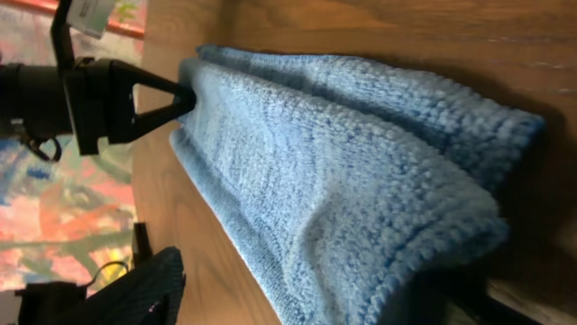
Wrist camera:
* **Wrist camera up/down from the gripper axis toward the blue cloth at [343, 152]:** Up.
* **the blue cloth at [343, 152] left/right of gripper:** Right.
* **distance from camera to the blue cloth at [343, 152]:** 0.09 m.
